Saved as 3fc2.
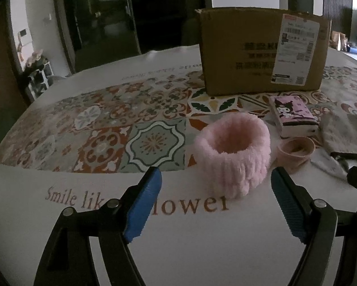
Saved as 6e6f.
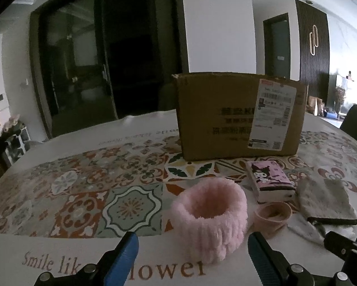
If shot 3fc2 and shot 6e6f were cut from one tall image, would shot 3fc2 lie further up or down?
down

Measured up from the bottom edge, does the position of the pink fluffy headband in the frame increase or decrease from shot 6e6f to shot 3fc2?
increase

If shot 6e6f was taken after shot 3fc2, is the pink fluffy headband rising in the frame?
no

